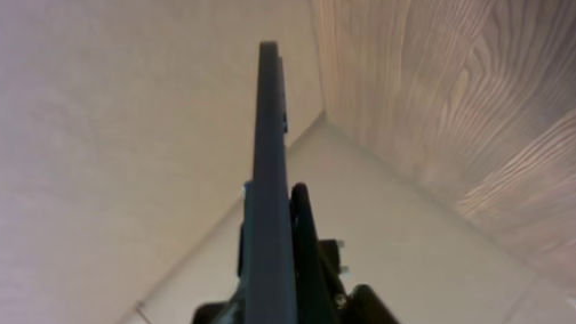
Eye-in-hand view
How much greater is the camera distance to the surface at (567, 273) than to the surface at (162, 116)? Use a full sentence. The additional distance from the camera to the surface at (567, 273), beyond the surface at (162, 116), is 0.183 metres.
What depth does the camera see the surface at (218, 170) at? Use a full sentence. From where the picture was taken, the surface at (218, 170) is about 0.693 metres away.
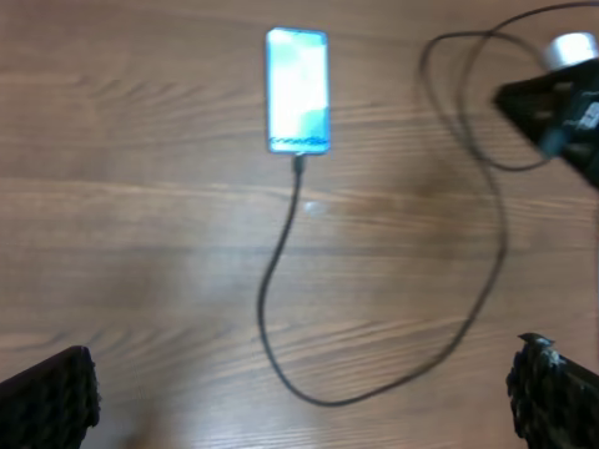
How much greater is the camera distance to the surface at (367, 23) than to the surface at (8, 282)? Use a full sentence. The additional distance from the camera to the surface at (367, 23), beyond the surface at (8, 282), is 0.138 metres.
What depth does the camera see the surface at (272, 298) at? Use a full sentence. From where the picture was taken, the surface at (272, 298) is about 0.475 metres away.
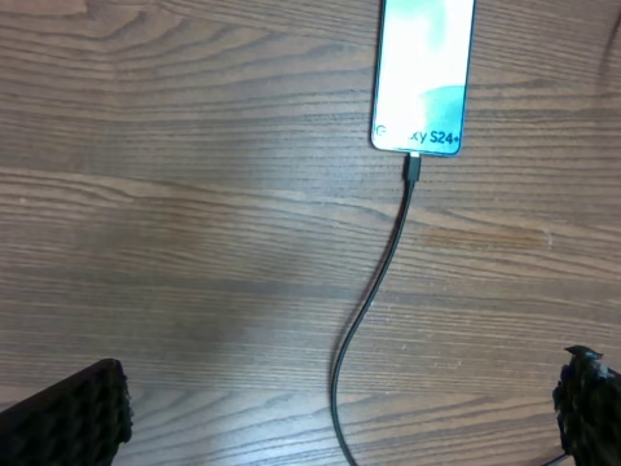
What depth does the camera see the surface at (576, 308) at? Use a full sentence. From where the picture was taken, the surface at (576, 308) is about 0.372 metres away.
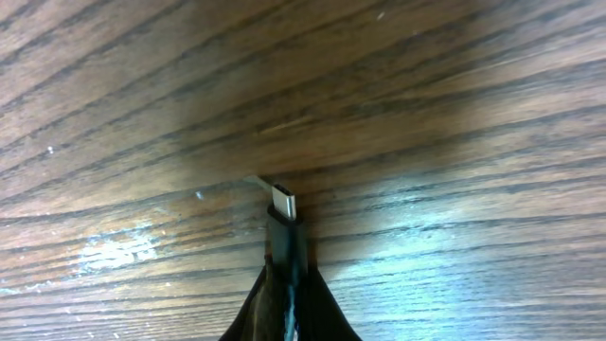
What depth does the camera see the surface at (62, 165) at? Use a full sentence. From where the picture was taken, the surface at (62, 165) is about 0.089 metres away.
